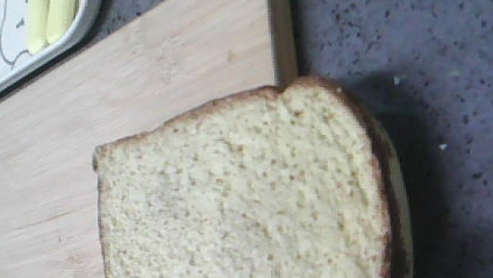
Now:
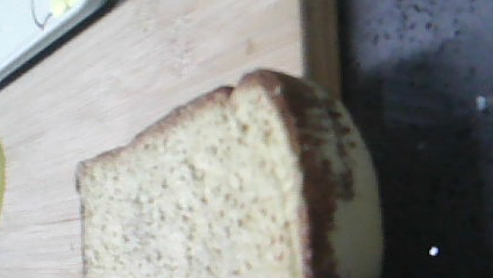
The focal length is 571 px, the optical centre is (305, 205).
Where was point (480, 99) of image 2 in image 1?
[397, 78]
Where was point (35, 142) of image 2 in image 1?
[15, 158]
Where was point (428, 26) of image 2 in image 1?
[358, 35]
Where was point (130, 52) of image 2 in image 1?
[119, 71]
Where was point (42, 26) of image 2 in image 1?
[12, 62]
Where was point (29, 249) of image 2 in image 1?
[9, 253]
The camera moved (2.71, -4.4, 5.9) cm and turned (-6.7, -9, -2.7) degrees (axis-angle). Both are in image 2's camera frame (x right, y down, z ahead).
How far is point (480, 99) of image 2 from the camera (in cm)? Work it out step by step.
Match in image 1: (397, 78)
Lens distortion: small
Corrected for the turn = (397, 78) rotated by (6.7, 9, 2.7) degrees = (505, 6)
Shift in y = 6 - 99 = -93 px
Pixels from centre = 6 - 205 = -199 px
Depth = (focal length · move down - pixels from centre · move ahead) / shift = (571 · (-4.4) - (-199) · 5.9) / (-93) = (-2512.4 - (-1174.1)) / (-93) = -1338.3 / (-93) = 14.4 cm
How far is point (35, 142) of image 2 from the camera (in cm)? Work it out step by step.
Match in image 1: (15, 158)
Lens distortion: small
Corrected for the turn = (15, 158) rotated by (6.7, 9, 2.7) degrees = (120, 84)
Shift in x = 120 - 35 = 85 px
Pixels from centre = 120 - 305 = -185 px
Depth = (focal length · move right - pixels from centre · move ahead) / shift = (571 · 2.71 - (-185) · 5.9) / 85 = (1547.41 - (-1091.5)) / 85 = 2638.91 / 85 = 31.0 cm
